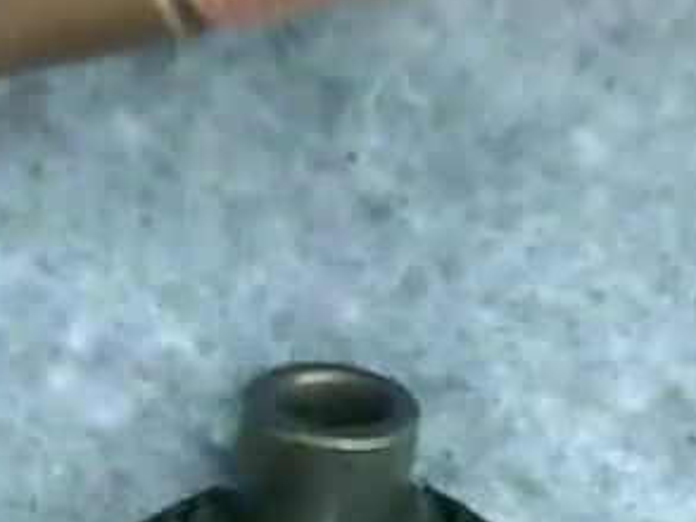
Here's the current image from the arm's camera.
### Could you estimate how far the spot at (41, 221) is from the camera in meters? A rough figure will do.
~0.11m

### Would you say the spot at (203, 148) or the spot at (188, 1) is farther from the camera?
The spot at (203, 148)

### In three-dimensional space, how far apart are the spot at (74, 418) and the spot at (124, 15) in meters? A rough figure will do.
~0.05m

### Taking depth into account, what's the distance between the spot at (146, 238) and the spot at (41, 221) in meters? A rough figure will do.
~0.01m

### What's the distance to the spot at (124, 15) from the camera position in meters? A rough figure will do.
~0.08m

